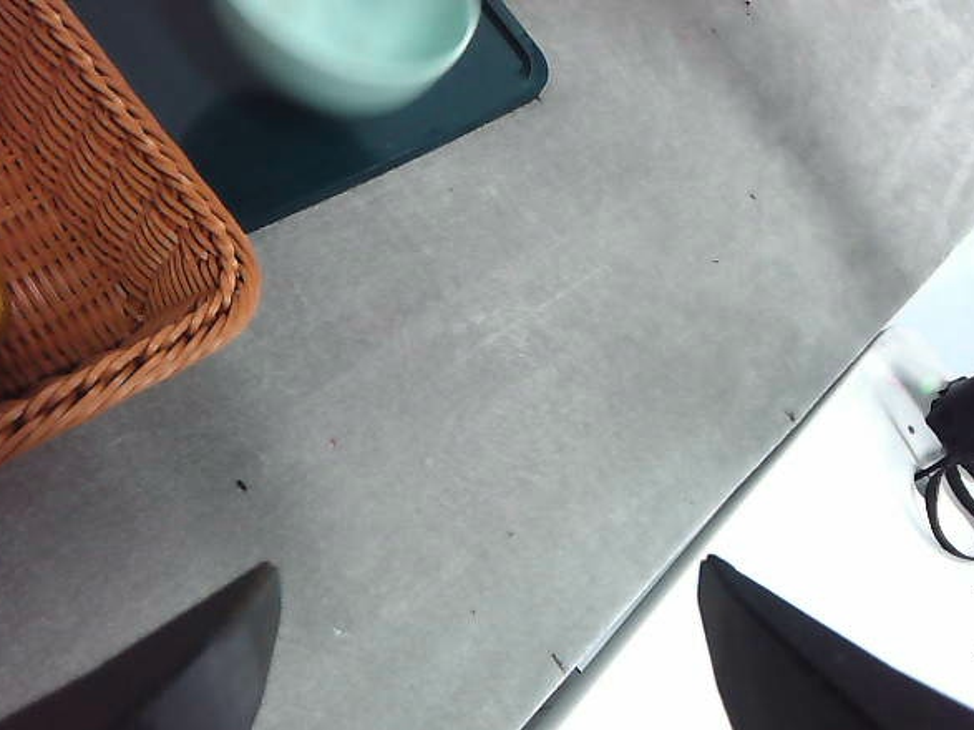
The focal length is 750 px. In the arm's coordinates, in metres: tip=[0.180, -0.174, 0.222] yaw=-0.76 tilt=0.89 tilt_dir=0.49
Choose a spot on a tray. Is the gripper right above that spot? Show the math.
Tray: pixel (279, 151)
Going straight down, the gripper lands at: (309, 701)
Gap right in the picture ≈ -0.043 m
Gap up in the picture ≈ 0.247 m
Picture right, in the arm's axes = (cos(yaw), sin(yaw)) = (cos(-0.76), sin(-0.76)) = (0.725, -0.689)
Picture up, in the arm's axes = (-sin(yaw), cos(yaw)) = (0.689, 0.725)
Move = gap right × picture right + gap up × picture up = -0.043 × (0.725, -0.689) + 0.247 × (0.689, 0.725) = (0.139, 0.209) m
New position = tip + move = (0.180, -0.174) + (0.139, 0.209) = (0.319, 0.035) m
Distance to move = √(0.139² + 0.209²) = 0.251 m
Lined up (within 0.02 m)? 0.251 ≥ 0.02, so no
